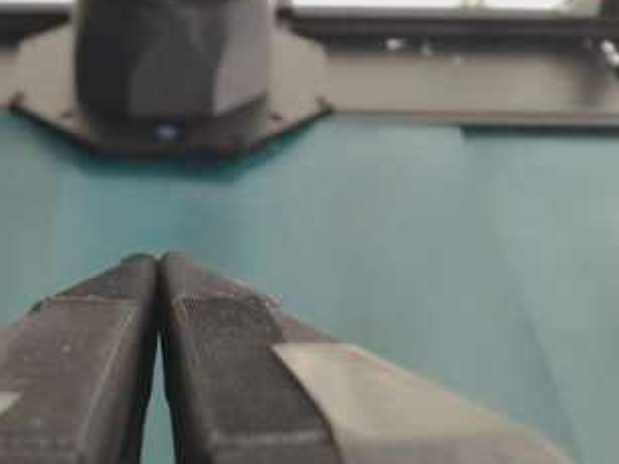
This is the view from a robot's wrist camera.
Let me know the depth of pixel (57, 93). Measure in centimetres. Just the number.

66

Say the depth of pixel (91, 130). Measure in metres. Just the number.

0.63

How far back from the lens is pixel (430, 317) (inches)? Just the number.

21

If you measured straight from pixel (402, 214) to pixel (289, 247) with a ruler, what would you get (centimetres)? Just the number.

6

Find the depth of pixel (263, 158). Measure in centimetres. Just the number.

64

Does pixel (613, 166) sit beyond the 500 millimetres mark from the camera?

Yes.

